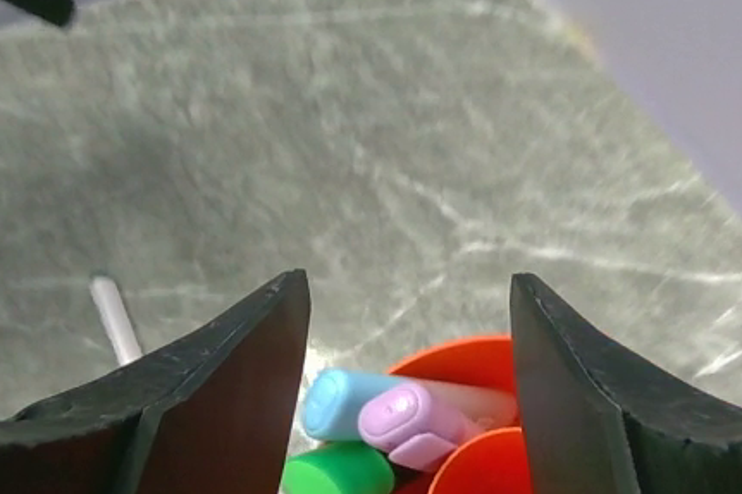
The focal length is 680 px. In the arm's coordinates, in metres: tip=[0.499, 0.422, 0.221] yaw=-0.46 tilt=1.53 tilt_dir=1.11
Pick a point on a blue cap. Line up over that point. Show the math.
Blue cap: at (338, 393)
Spot straight below the gripper: (407, 397)
Offset right in the picture ~ -0.022 m
Offset up in the picture ~ 0.006 m
Picture right, in the arm's axes = (cos(yaw), sin(yaw)) = (cos(-0.46), sin(-0.46)) = (0.896, -0.444)
Picture up, in the arm's axes = (-sin(yaw), cos(yaw)) = (0.444, 0.896)
Move = offset right * picture right + offset up * picture up = -0.022 * (0.896, -0.444) + 0.006 * (0.444, 0.896) = (-0.017, 0.015) m
New position = tip + move = (0.499, 0.422) + (-0.017, 0.015) = (0.482, 0.437) m
Distance to move = sqrt((-0.017)**2 + 0.015**2) = 0.023 m
Lined up to begin with (within 0.02 m)? 0.023 >= 0.02, so no
